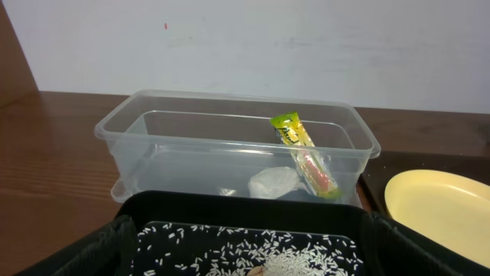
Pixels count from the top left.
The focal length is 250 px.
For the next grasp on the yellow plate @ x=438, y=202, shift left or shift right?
Right
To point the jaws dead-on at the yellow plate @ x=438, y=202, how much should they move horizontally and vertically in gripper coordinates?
Right 10.2 inches, then down 6.0 inches
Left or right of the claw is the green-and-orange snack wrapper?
Right
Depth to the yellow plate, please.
13.1 inches
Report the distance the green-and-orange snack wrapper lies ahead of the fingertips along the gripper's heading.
9.7 inches
